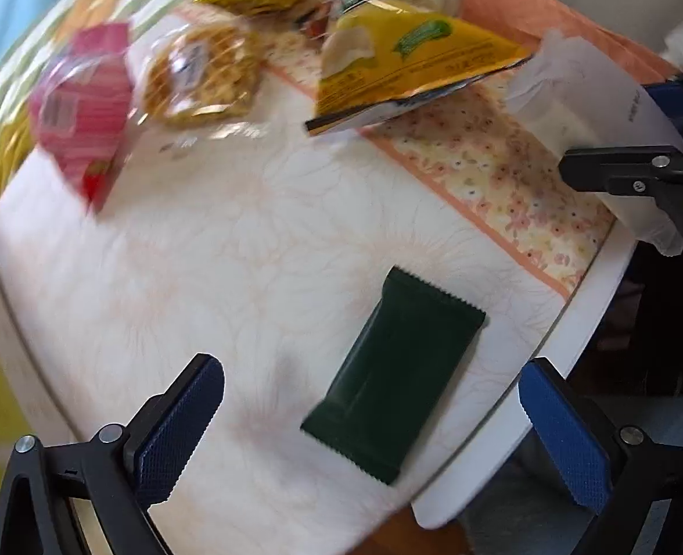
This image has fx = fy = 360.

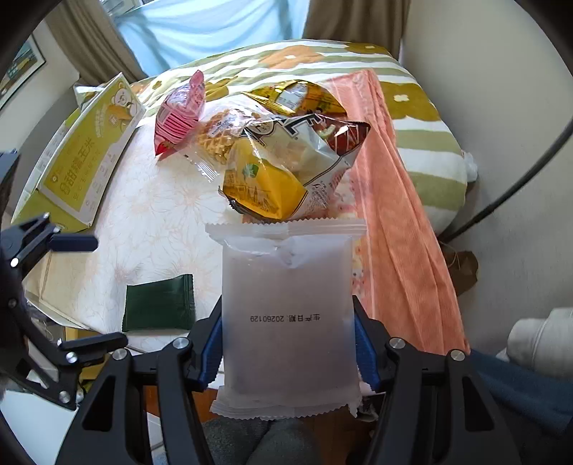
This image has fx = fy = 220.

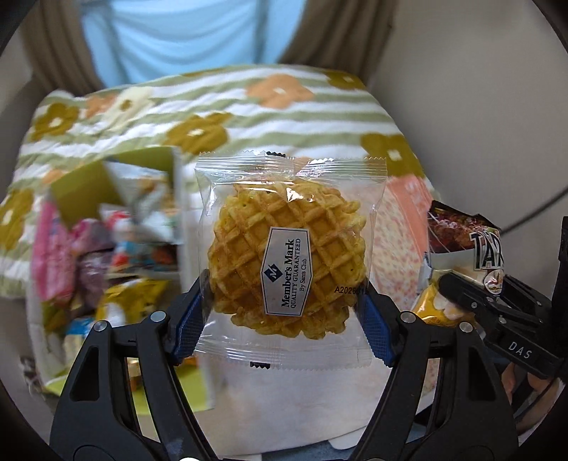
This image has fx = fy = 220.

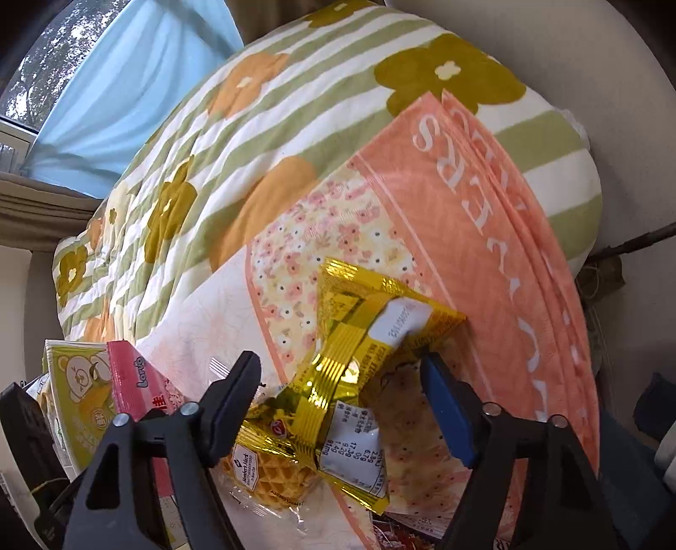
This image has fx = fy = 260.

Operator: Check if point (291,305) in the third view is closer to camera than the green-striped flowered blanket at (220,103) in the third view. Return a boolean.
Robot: true
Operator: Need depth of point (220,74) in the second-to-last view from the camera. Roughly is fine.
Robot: Approximately 868 mm.
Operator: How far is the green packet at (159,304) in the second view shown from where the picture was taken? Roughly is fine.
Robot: Maybe 179 mm.
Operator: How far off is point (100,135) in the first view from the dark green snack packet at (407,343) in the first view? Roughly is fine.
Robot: The distance is about 235 mm.
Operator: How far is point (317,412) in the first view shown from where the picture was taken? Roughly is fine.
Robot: Looks like 173 mm.
